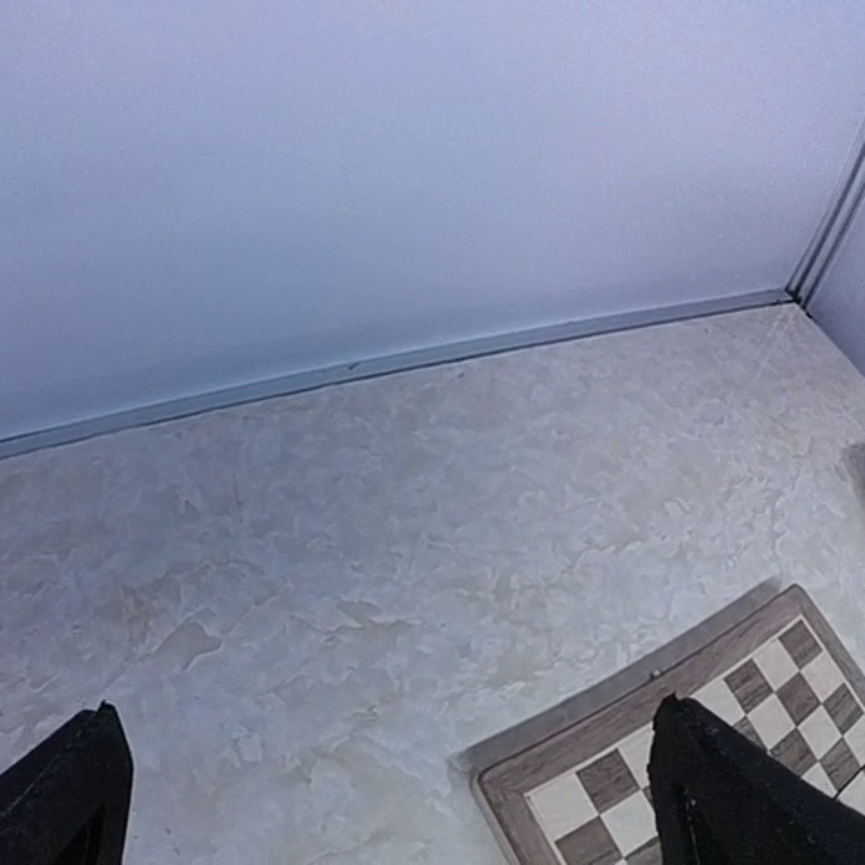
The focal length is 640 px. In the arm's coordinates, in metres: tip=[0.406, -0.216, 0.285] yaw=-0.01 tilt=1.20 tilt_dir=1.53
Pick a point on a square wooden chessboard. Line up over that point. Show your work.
Square wooden chessboard: at (566, 801)
Where the gripper would land: (347, 863)
Offset right in the picture ≈ 0.121 m
Offset up in the picture ≈ 0.027 m
Picture right, in the arm's axes = (cos(yaw), sin(yaw)) = (cos(-0.01), sin(-0.01)) = (1.000, -0.010)
Picture up, in the arm's axes = (-sin(yaw), cos(yaw)) = (0.010, 1.000)
Move = offset right × picture right + offset up × picture up = 0.121 × (1.000, -0.010) + 0.027 × (0.010, 1.000) = (0.121, 0.026) m
Goal = tip + move = (0.406, -0.216) + (0.121, 0.026) = (0.527, -0.190) m
Distance to move = √(0.121² + 0.026²) = 0.124 m
Already lined up (within 0.02 m)? 0.124 ≥ 0.02, so no
